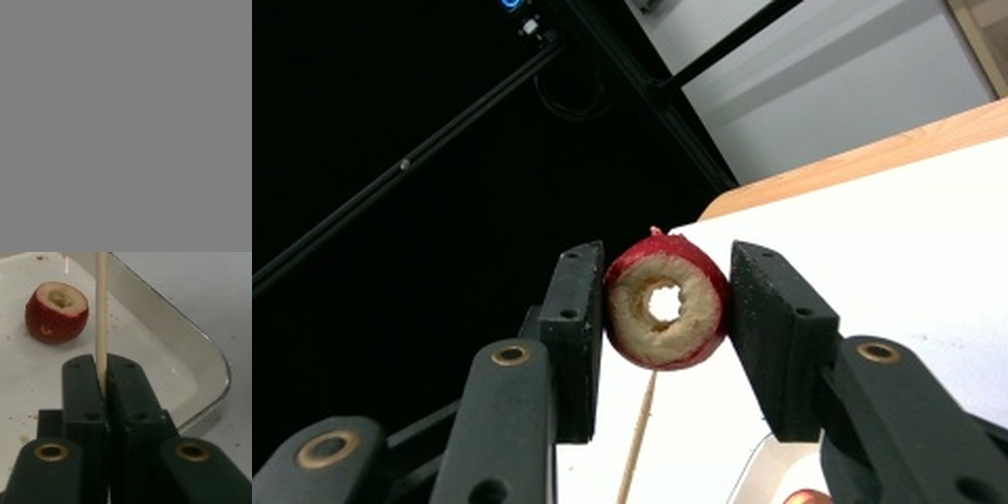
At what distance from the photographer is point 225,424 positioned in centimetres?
20.7

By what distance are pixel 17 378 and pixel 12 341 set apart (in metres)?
0.022

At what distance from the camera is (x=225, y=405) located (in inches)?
8.48

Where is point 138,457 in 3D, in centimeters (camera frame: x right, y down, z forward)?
(0.2, 1.4, 7.3)

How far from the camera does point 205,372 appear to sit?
0.213 meters

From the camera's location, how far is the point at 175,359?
0.722ft

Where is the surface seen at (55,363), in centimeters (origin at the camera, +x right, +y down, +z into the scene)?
(-3.4, -0.7, 18.9)

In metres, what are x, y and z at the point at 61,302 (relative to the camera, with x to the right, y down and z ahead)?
(-0.033, -0.038, 0.197)

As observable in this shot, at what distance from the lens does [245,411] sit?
8.56 inches

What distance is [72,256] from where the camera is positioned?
247mm

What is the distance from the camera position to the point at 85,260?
24.4cm

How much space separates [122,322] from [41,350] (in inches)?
2.15

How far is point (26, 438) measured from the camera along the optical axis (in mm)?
158

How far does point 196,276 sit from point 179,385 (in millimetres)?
111

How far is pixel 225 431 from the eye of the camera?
204 millimetres
